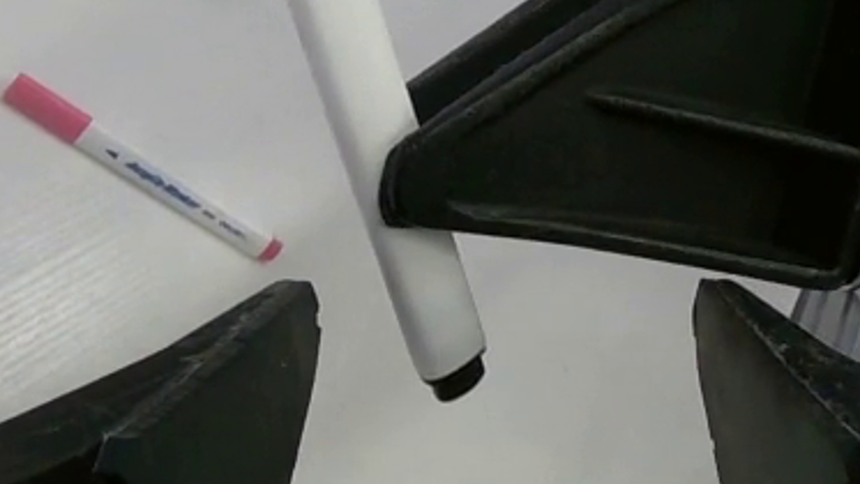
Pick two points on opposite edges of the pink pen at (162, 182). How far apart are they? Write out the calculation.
Physical size ≈ 12.1 cm
Edges: (9, 85), (275, 254)
Size in the image = √((275 - 9)² + (254 - 85)²) = 315 px
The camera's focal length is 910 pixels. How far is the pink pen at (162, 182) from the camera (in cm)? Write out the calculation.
Depth = focal length × physical size / size in the image = 910 × 12.1 / 315 = 35.0 cm
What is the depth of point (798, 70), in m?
0.161
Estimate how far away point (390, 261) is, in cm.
14.9
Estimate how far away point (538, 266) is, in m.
0.524
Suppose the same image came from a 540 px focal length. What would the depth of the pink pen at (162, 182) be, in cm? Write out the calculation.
Depth = focal length × physical size / size in the image = 540 × 12.1 / 315 = 20.7 cm
